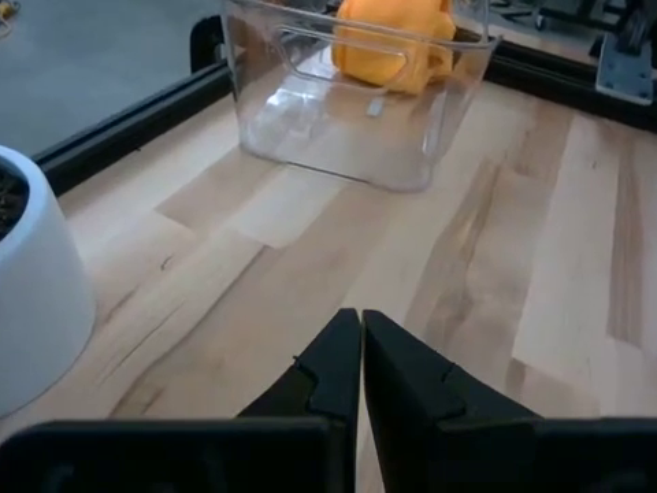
(1) Please tell me the depth of the spot at pixel (607, 347) as seen from the camera.
Solution: about 0.236m
(2) Guess how far the spot at pixel (591, 100) is from the lens.
Solution: about 0.424m
(3) Could you estimate how far the spot at pixel (590, 195) is from the camera?
Solution: about 0.333m
(4) Between the spot at pixel (196, 395) and the spot at pixel (600, 100), what's closest to the camera?
Solution: the spot at pixel (196, 395)
(5) What is the Euclidean distance between the spot at pixel (196, 395) and the spot at pixel (0, 129)?
Solution: about 2.098m
(6) I want to know how far the spot at pixel (591, 100) is from the spot at pixel (274, 414).
Solution: about 0.475m
